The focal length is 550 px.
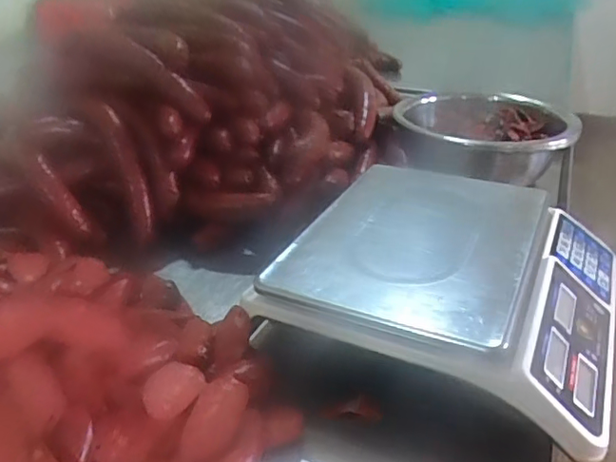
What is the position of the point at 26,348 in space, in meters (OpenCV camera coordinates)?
(-0.211, 0.088, 0.413)

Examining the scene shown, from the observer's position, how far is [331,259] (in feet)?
1.780

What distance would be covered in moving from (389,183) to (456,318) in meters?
0.278

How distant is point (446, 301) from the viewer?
0.478 metres

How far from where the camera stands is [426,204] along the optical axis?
2.063 ft

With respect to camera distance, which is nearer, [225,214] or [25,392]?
[25,392]

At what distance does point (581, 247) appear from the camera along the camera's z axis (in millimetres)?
653

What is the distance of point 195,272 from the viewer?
723 mm

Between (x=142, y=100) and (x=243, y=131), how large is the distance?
168mm

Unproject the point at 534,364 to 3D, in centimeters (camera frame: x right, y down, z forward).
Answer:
(17.9, 10.6, 43.6)

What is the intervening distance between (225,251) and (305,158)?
0.554 ft

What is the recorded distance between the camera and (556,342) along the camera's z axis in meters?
0.480

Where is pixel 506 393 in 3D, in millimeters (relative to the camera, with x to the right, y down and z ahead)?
(157, 129, 437)

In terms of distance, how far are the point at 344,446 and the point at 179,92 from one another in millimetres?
506

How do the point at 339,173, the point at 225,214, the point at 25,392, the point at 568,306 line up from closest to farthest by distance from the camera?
the point at 25,392 → the point at 568,306 → the point at 225,214 → the point at 339,173

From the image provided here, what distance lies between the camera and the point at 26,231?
28.71 inches

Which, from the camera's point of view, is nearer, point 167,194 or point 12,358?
point 12,358

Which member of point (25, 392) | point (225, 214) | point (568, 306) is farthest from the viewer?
point (225, 214)

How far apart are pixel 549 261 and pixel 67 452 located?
0.481 m

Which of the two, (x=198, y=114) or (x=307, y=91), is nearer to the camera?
(x=198, y=114)

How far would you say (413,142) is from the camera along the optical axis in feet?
2.879

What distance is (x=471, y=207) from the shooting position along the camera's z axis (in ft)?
2.059

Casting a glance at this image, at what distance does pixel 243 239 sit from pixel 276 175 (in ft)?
0.332
